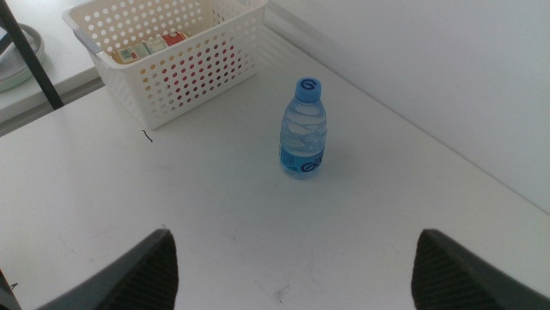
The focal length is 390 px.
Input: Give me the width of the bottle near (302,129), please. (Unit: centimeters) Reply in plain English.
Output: Width-wise, the bottle near (302,129) comes in at 6.1 cm.
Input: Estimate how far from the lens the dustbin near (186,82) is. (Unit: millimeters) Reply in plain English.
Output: The dustbin near (186,82) lies at roughly 619 mm from the camera.
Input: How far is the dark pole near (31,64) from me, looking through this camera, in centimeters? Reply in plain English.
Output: The camera sees the dark pole near (31,64) at a depth of 59.9 cm.
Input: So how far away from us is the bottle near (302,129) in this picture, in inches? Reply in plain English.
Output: From where the picture was taken, the bottle near (302,129) is about 19.9 in away.
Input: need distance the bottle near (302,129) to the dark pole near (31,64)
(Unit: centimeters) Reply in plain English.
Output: The distance from the bottle near (302,129) to the dark pole near (31,64) is 43.4 cm.
